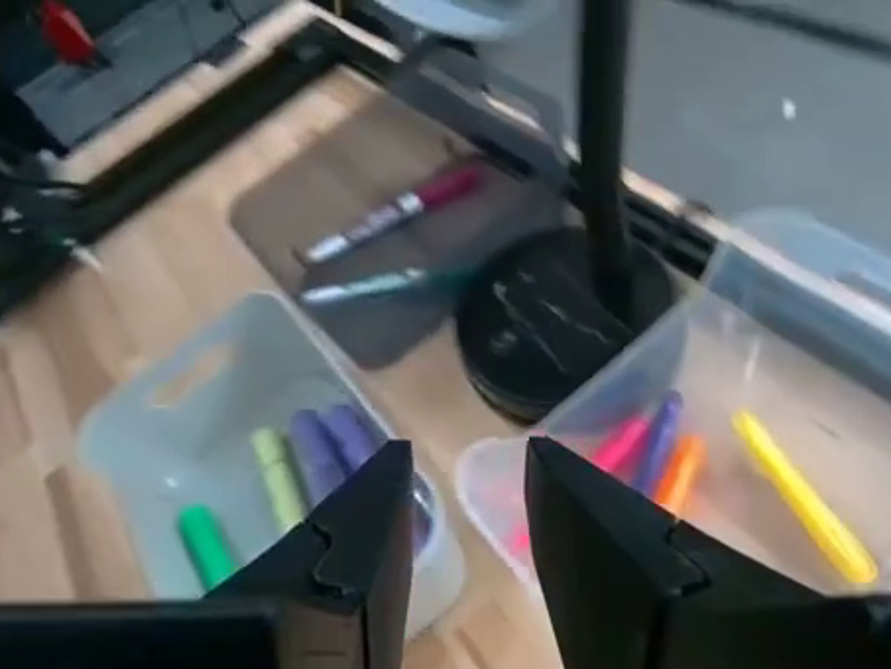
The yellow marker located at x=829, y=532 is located 23.8 cm from the end effector's fingertips.
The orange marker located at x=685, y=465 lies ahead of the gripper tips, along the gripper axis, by 16.9 cm.
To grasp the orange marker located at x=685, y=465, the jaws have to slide right.
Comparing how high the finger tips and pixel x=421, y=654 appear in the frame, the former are higher.
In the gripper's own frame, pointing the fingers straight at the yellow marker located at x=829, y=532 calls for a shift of 16.6 cm right and 11.0 cm down.
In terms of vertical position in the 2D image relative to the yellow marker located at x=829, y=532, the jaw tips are further up.
